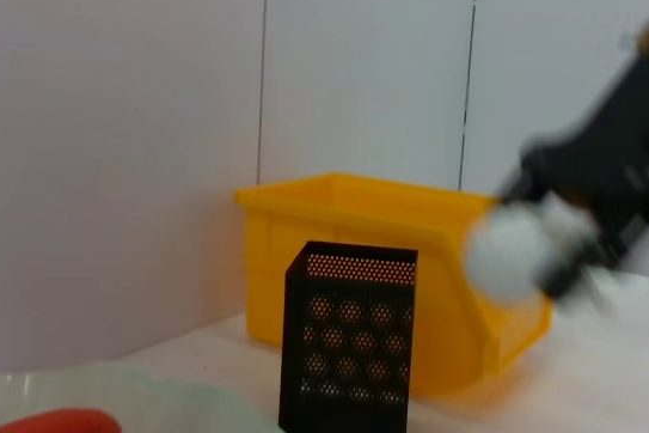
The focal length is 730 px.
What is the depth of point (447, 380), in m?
0.477
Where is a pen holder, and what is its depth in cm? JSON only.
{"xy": [346, 349], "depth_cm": 39.4}
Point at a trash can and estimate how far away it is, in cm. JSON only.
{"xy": [363, 241], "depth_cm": 49.8}
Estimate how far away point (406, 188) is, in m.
0.619
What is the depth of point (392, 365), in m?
0.392
